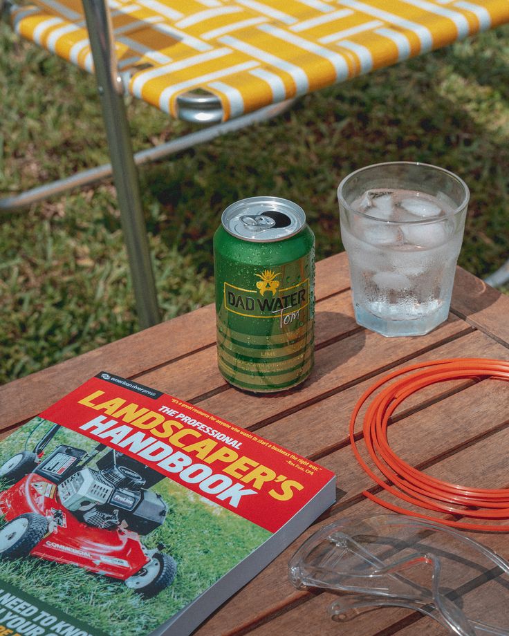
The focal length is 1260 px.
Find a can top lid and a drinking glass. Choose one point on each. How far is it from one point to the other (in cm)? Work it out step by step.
Can top lid: at (263, 219), depth ≈ 80.6 cm
Drinking glass: at (402, 243), depth ≈ 86.9 cm
Offset across the image ≈ 9.7 cm
Depth offset = 86.9 - 80.6 = 6.3 cm
Distance = √(offset across the image² + depth offset²) = √(9.7² + 6.3²) = 11.6 cm
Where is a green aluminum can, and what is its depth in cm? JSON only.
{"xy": [265, 294], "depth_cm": 79.9}
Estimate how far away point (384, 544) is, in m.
0.745
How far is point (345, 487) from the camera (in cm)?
78.8
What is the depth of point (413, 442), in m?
0.820
